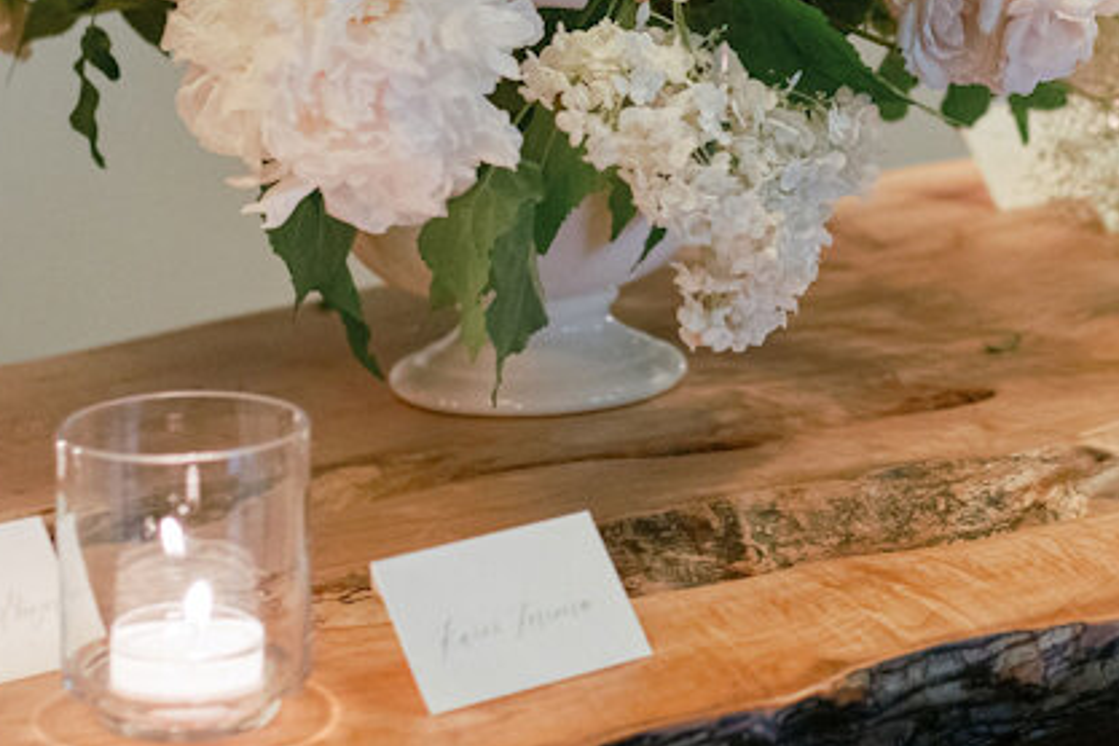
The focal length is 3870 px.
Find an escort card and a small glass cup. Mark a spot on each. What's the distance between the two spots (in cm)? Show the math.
Escort card: at (508, 610), depth ≈ 125.7 cm
Small glass cup: at (183, 559), depth ≈ 120.2 cm
Offset in the image plane ≈ 9.8 cm
Depth offset = 125.7 − 120.2 = 5.5 cm
Distance = √(offset in the image plane² + depth offset²) = √(9.8² + 5.5²) = 11.2 cm
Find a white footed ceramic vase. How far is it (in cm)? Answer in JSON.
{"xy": [556, 350], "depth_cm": 151.6}
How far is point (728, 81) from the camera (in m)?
1.342
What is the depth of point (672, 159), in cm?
131.2
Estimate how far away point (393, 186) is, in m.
1.274
